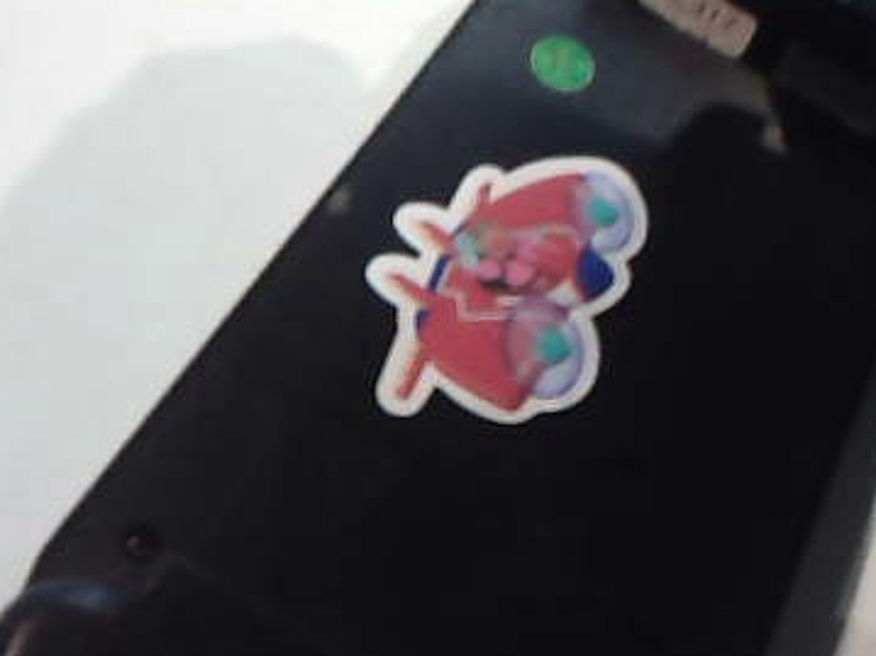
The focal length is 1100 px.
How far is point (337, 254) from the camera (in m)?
0.149
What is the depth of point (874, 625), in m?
0.176
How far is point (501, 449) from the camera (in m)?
0.140
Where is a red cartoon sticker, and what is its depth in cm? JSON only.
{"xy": [506, 288], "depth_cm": 15.1}
